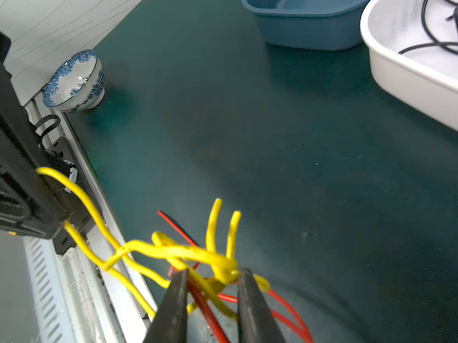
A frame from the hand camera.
left/right shift for the patterned bowl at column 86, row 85 ... Left: 19.8 centimeters.
forward reach from fingertips to the patterned bowl ... 35.2 centimeters.
